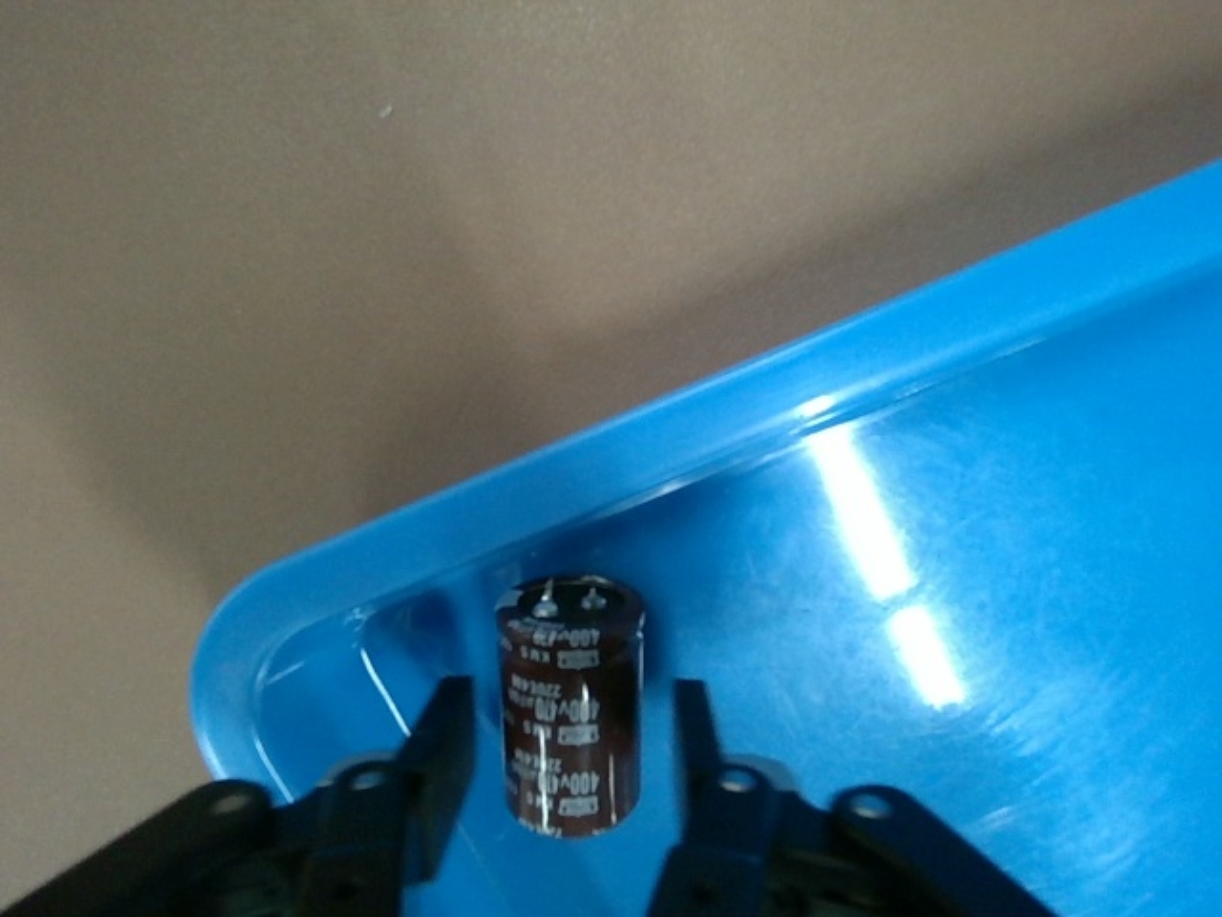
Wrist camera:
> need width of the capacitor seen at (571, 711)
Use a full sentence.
To fit around the capacitor seen at (571, 711), the fingers should spread 2.6cm.
